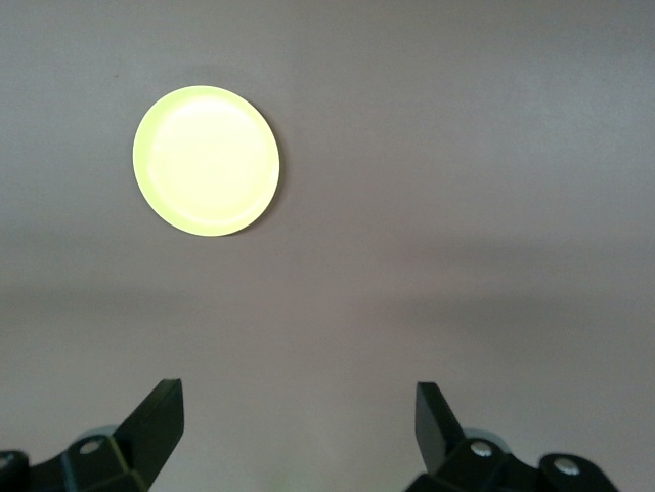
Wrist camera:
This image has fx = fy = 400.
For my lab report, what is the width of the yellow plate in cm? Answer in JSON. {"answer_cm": 18.6}
